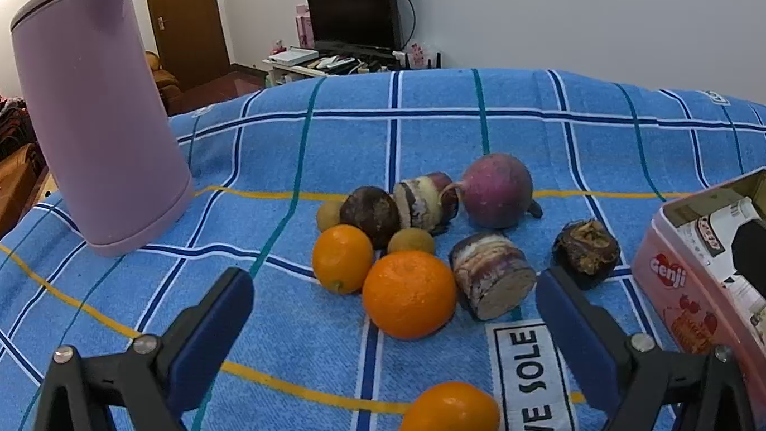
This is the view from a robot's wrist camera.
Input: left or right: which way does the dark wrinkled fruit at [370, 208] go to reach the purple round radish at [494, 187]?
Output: right
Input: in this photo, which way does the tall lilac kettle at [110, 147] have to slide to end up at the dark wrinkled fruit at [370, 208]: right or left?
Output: right
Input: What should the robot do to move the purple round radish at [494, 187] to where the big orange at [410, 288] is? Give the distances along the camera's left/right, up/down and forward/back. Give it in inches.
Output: left 2.1 inches, down 1.8 inches and back 2.0 inches
